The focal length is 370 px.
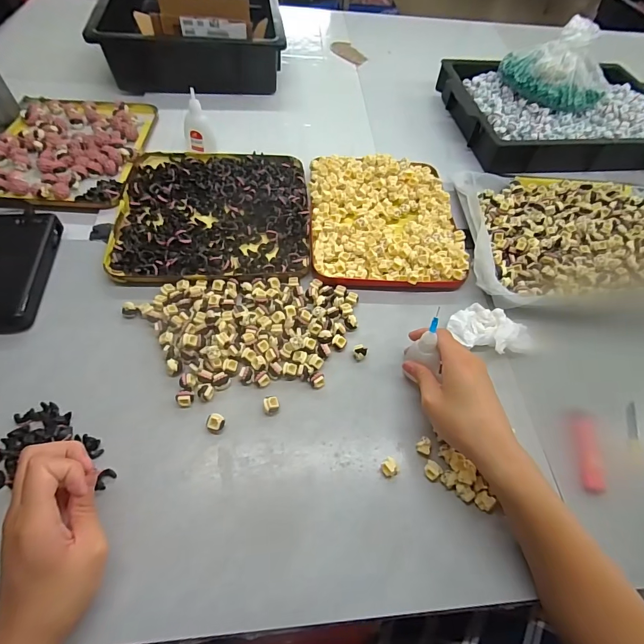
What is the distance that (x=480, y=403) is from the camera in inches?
11.98

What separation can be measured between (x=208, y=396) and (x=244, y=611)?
0.176 metres

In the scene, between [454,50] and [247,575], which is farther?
[454,50]

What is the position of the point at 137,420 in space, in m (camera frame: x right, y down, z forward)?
(-0.174, 0.093, 0.358)

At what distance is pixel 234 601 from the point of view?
0.292m

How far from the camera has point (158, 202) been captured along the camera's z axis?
0.505 meters

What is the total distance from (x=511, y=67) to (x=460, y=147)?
0.157 m

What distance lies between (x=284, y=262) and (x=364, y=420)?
21.3 centimetres

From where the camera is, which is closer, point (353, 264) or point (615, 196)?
point (353, 264)

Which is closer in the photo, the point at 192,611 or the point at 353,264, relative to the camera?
the point at 192,611

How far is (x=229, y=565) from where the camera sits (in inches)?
11.99

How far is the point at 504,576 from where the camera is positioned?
12.02 inches

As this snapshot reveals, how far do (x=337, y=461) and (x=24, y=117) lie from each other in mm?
693

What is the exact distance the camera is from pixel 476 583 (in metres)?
0.303

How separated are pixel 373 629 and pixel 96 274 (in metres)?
0.503

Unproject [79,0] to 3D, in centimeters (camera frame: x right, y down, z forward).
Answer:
(-52.8, -70.1, 82.0)

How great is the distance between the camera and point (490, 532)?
0.321m

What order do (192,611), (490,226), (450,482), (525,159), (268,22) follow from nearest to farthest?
(192,611) → (450,482) → (490,226) → (525,159) → (268,22)

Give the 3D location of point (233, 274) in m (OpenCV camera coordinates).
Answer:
(-0.106, -0.056, 0.448)

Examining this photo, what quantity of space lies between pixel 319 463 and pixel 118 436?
0.613ft

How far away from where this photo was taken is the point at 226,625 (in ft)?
0.929

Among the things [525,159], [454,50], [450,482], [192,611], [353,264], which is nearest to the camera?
[192,611]

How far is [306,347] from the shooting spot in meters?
0.401
